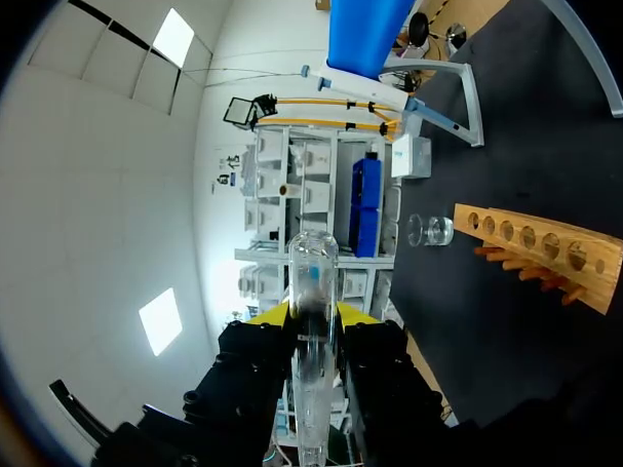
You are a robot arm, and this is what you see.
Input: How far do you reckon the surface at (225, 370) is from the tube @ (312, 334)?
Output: The real-world distance between the surface at (225, 370) and the tube @ (312, 334) is approximately 5.1 cm.
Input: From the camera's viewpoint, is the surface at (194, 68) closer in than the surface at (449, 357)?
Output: no
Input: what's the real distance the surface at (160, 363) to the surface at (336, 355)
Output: The estimated distance from the surface at (336, 355) to the surface at (160, 363) is 269.2 cm.
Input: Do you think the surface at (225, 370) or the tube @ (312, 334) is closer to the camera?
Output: Comparing how far the surface at (225, 370) and the tube @ (312, 334) are from the camera, the nearer is the surface at (225, 370).
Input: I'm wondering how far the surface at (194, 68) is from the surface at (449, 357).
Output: The actual distance between the surface at (449, 357) and the surface at (194, 68) is close to 319.6 cm.
